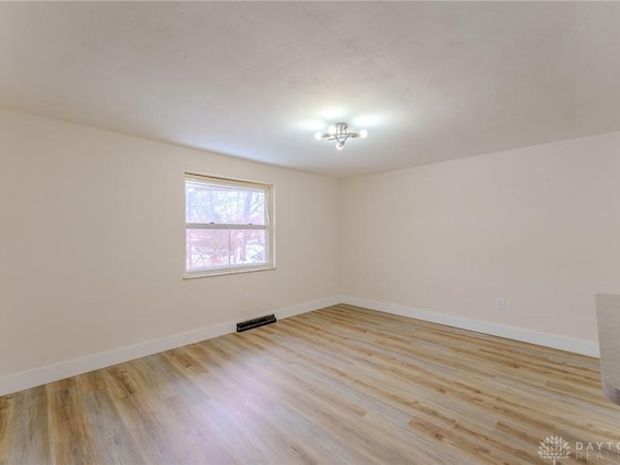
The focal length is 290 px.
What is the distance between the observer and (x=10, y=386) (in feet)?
7.36

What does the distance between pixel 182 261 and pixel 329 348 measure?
190cm

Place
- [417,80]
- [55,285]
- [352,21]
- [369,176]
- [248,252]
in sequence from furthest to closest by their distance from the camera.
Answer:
[369,176] → [248,252] → [55,285] → [417,80] → [352,21]

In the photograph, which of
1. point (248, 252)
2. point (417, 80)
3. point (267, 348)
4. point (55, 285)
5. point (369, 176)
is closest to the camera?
point (417, 80)

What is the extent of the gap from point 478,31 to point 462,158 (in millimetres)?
2635

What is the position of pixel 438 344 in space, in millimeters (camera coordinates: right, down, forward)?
(1428, 1246, 3211)

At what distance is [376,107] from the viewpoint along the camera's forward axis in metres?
2.24

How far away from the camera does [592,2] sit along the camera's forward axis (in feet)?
4.05

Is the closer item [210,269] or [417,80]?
[417,80]

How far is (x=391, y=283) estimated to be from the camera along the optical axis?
14.8 ft

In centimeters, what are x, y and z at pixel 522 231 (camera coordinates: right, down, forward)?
(246, -1, 334)

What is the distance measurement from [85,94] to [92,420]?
2.23m

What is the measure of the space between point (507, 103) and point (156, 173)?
129 inches

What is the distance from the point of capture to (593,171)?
2.92 m

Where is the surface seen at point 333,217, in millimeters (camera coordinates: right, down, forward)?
(416, -262, 5117)

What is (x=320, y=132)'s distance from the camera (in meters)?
2.69

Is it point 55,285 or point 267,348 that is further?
point 267,348

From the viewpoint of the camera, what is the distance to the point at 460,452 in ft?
5.34

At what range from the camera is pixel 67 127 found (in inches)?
99.6

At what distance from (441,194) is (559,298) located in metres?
1.74

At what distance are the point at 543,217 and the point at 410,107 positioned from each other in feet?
7.19

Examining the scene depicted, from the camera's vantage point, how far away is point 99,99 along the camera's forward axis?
210 cm

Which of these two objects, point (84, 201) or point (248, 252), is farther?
point (248, 252)
